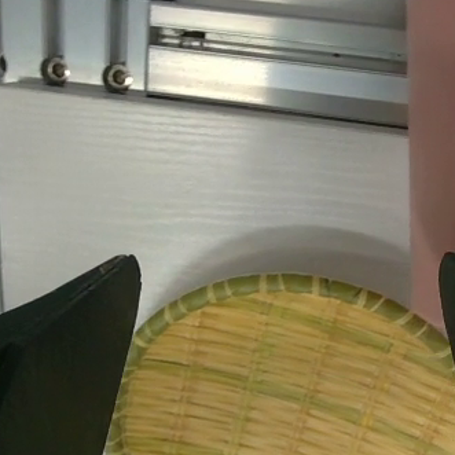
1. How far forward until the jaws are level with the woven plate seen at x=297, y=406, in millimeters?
5 mm.
